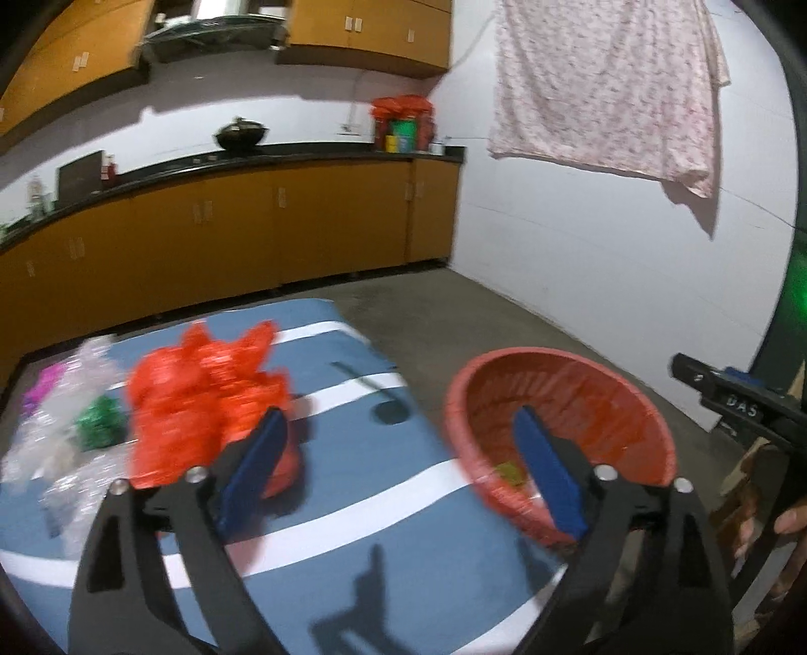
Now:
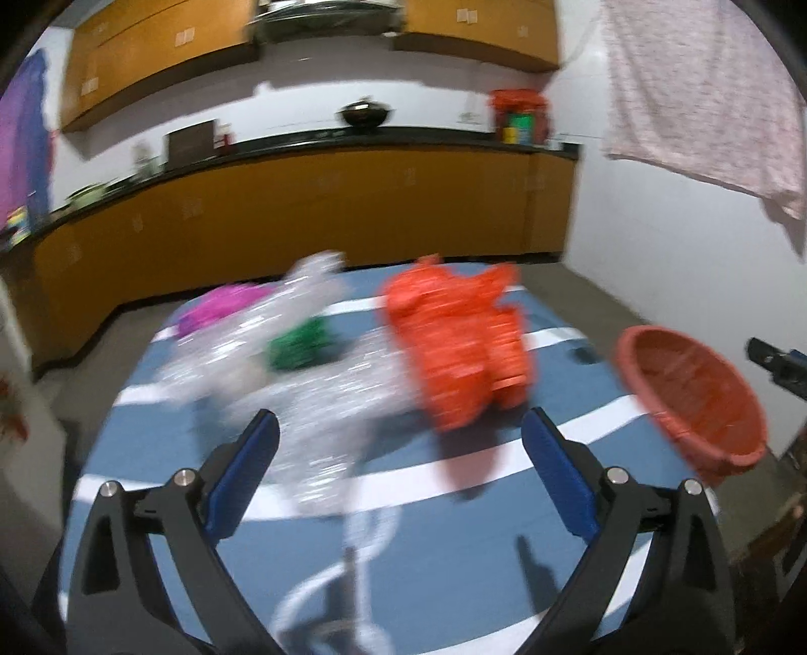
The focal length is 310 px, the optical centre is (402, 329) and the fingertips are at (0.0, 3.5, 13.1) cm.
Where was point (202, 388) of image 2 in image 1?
[28, 473]
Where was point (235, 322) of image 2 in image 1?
[42, 407]
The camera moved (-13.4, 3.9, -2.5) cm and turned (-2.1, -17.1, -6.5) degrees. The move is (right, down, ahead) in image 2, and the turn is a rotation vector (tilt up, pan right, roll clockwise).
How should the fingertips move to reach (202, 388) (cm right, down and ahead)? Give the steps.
Match in image 1: (28, 473)
Lens distortion: too large to triangulate
Depth by eye: about 19.7 cm
Right of the camera: about -15.2 cm
Down from the camera: about 4.5 cm
Offset = (right, down, depth) - fingertips = (-15.2, 4.5, 19.7) - (0.0, 3.5, 13.1) = (-15.2, 1.0, 6.6) cm
Between the fingers? no
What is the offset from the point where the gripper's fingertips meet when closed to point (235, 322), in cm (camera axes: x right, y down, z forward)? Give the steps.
Match in image 1: (42, 407)
Lens distortion: too large to triangulate
Depth by eye: about 24.4 cm
Right of the camera: about -14.6 cm
Down from the camera: about -0.7 cm
Offset = (right, down, depth) - fingertips = (-14.6, -0.7, 24.4) - (0.0, 3.5, 13.1) = (-14.6, -4.2, 11.3) cm
Between the fingers? no
